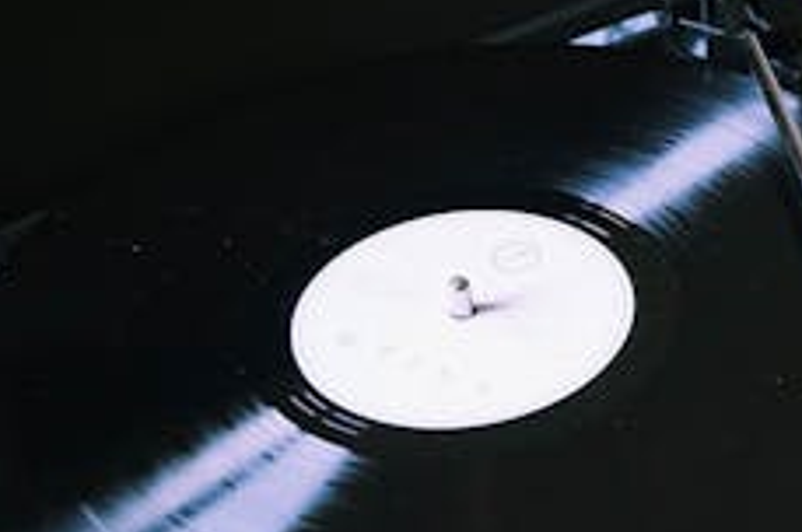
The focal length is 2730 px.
Operator: Is the black vinyl record at (481, 519) at less than 50 in from the camera?
Robot: yes
Operator: what depth is the white record label at
(in inches)
Robot: 32.4 in
Operator: How far is the point at (740, 407) from me, looking through this camera (inches)?
Robot: 30.4 in
Operator: Measure how far the white record label at (464, 320) and the black vinyl record at (481, 519) are from each other. (in inches)
Robot: 4.0 in
Operator: please estimate depth for the point at (635, 397)
(in inches)
Robot: 30.5 in
Operator: The point at (320, 89): less than 60 in from camera?
Robot: yes
Operator: Please tell me the depth of the point at (523, 372) as seen from the camera. (in inches)
Robot: 31.5 in
